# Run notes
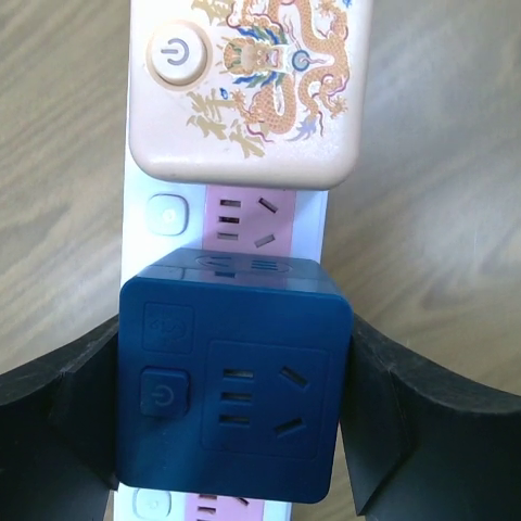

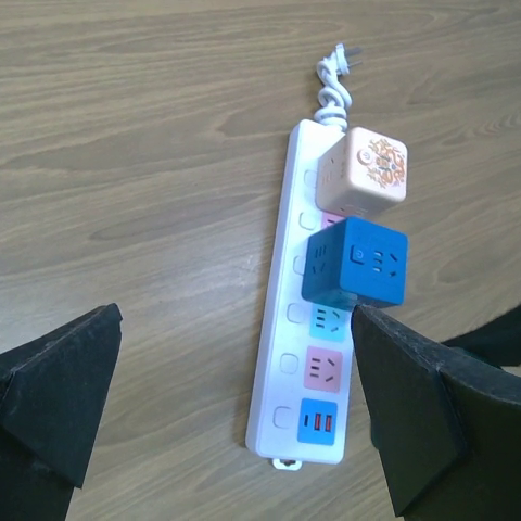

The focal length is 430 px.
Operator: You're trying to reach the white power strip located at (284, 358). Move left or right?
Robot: My answer: right.
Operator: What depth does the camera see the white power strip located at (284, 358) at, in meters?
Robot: The depth is 0.343 meters.
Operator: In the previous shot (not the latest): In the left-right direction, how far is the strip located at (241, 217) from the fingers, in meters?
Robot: Probably 0.002 meters right.
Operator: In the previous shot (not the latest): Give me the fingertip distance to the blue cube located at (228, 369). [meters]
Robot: It measures 0.044 meters.
